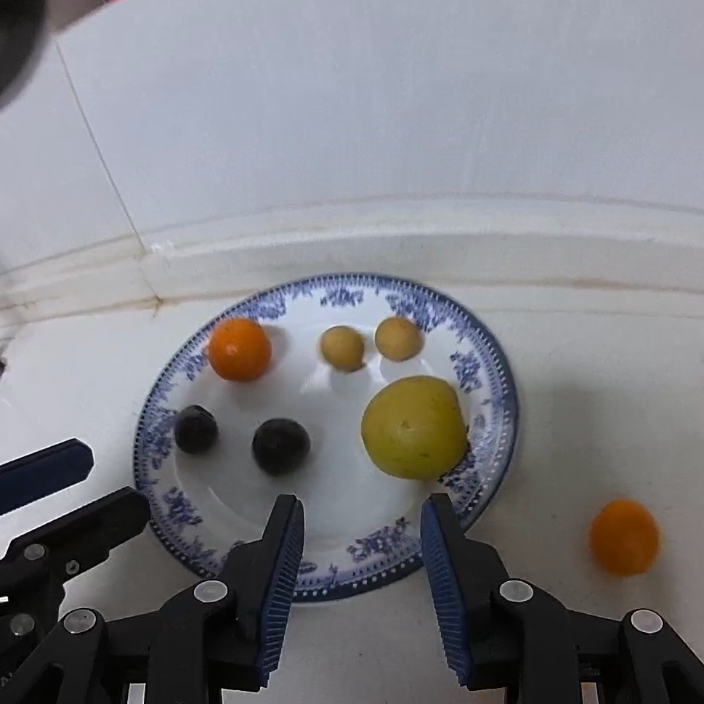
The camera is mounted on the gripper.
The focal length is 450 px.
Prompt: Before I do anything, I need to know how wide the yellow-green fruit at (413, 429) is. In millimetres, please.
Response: 45 mm.

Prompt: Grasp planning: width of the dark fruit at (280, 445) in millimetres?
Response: 30 mm.

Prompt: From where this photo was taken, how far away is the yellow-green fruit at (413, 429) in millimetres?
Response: 186 mm.

